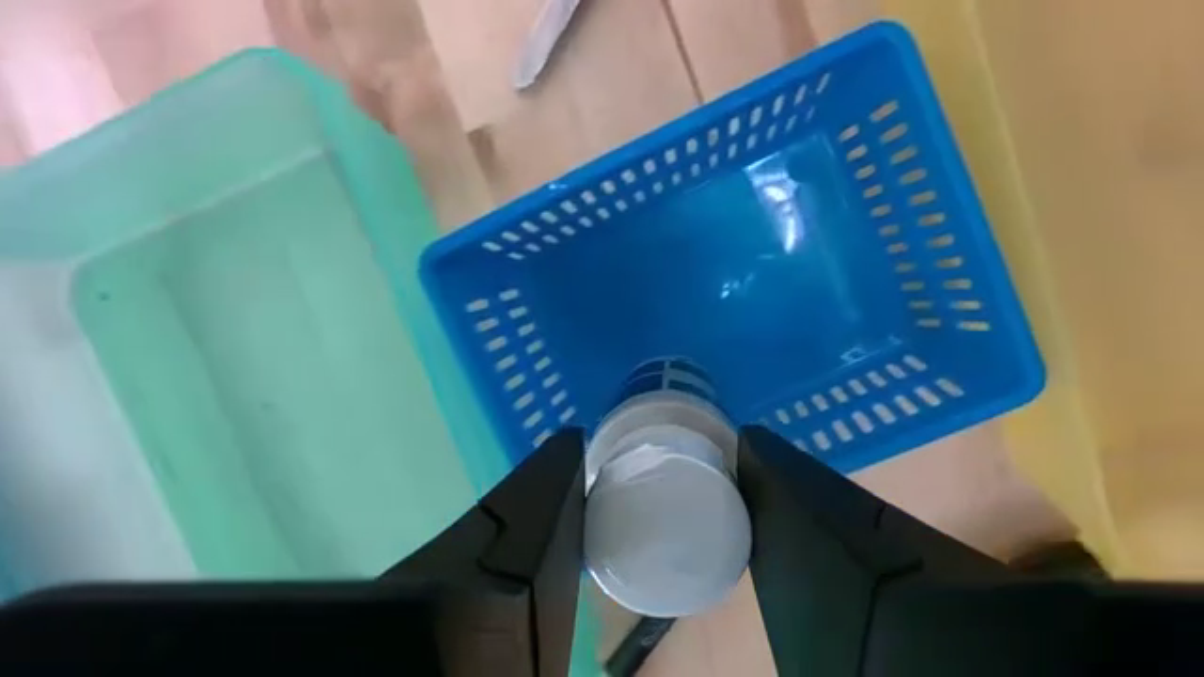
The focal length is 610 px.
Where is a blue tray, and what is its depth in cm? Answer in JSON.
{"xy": [766, 245], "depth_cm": 22.5}
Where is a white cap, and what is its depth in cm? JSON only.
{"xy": [666, 514], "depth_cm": 9.0}
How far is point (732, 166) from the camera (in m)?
0.219
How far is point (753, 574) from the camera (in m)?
0.094
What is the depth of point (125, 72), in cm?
24.6
